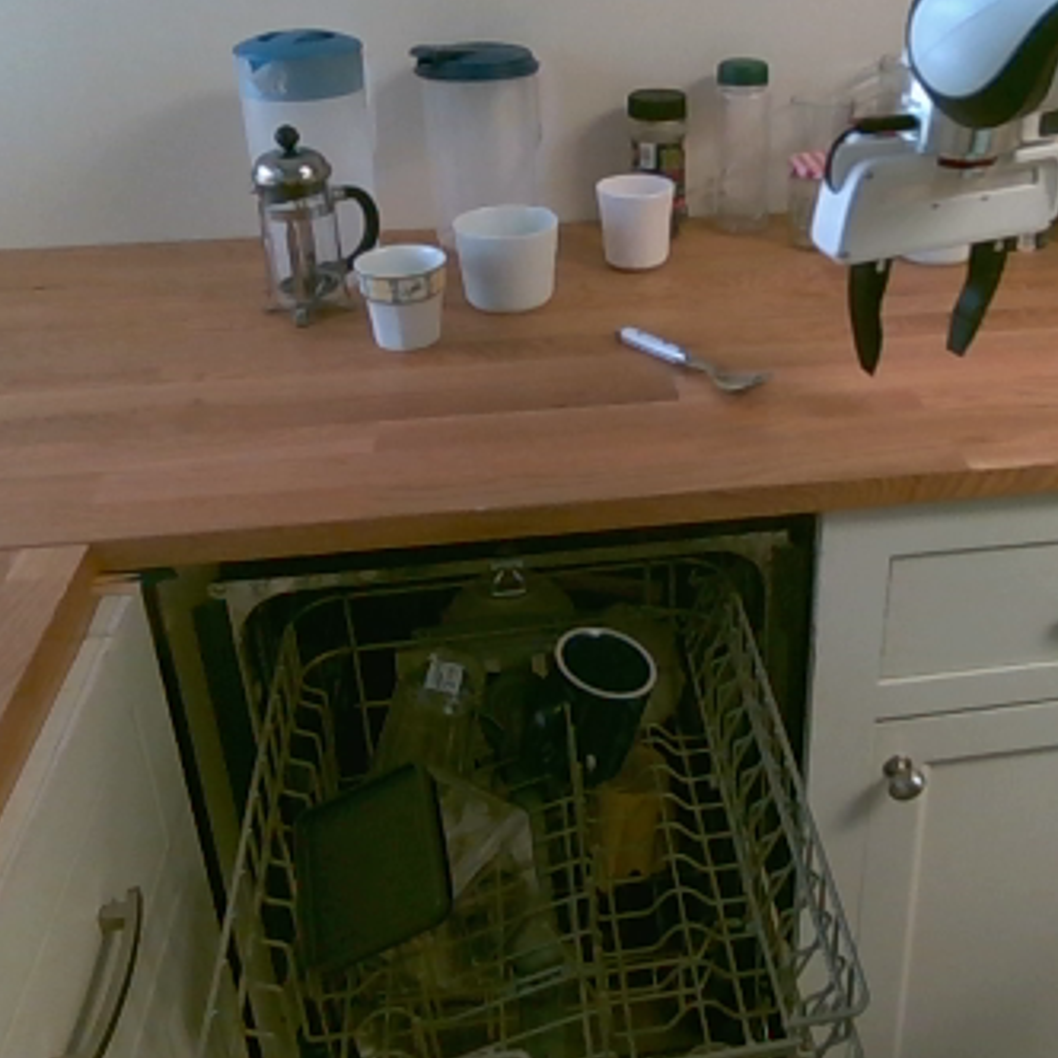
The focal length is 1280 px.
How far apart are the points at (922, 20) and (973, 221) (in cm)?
22.1
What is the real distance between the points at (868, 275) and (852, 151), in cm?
9.6
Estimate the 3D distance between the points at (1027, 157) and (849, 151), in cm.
13.7
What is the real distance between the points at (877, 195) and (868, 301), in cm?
8.7
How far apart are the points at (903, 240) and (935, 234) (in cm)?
2.7
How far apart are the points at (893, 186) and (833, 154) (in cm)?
5.0
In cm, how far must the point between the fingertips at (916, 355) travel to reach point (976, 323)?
5.1
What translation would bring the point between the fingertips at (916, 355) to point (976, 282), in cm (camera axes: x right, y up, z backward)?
4.2, 5.4, 1.5
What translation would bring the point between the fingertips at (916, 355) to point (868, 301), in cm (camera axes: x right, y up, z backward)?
-4.5, 3.8, 5.7
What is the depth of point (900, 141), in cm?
85.3
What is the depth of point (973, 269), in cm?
94.6
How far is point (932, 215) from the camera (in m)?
0.877
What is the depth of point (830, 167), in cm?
83.8
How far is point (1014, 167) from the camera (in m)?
0.895
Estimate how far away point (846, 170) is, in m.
0.839
